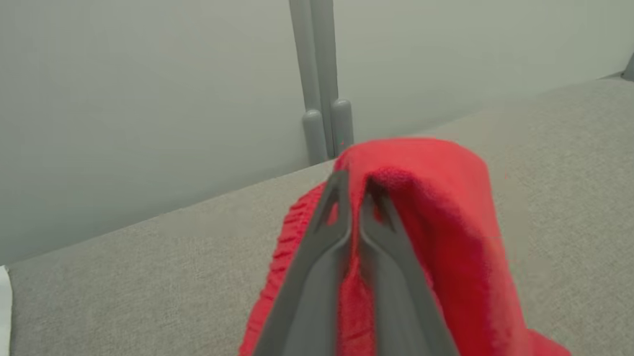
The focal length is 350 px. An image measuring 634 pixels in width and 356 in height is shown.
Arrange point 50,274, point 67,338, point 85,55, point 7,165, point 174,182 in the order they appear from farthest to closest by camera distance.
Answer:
point 174,182, point 7,165, point 85,55, point 50,274, point 67,338

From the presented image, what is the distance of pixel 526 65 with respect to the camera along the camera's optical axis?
2.476ft

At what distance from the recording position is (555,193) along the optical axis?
0.315m

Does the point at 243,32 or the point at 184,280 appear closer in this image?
the point at 184,280

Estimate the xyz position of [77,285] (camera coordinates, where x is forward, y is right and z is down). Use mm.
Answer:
(290, -189, 85)

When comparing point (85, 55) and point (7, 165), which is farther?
point (7, 165)

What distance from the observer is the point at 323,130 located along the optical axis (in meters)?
0.652

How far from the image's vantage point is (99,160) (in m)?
0.544

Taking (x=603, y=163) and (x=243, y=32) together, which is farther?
(x=243, y=32)

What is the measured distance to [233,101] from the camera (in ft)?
1.838

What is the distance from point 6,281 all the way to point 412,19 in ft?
2.042

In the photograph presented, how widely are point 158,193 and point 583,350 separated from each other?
607 millimetres

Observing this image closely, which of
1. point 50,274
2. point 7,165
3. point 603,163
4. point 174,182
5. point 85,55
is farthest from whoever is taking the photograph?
point 174,182

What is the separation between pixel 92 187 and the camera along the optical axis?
1.867 feet

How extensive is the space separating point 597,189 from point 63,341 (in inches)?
18.24

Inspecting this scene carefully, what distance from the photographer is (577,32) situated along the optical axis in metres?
0.742

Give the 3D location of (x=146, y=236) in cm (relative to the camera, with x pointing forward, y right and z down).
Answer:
(32.2, -14.9, 5.2)

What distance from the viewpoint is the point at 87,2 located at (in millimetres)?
409

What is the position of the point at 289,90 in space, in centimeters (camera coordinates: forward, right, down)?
(58.4, -4.3, -14.6)

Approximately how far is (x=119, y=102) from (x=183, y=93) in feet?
0.277

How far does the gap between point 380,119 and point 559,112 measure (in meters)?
0.346

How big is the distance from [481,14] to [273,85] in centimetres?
41.6

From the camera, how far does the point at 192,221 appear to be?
330 mm
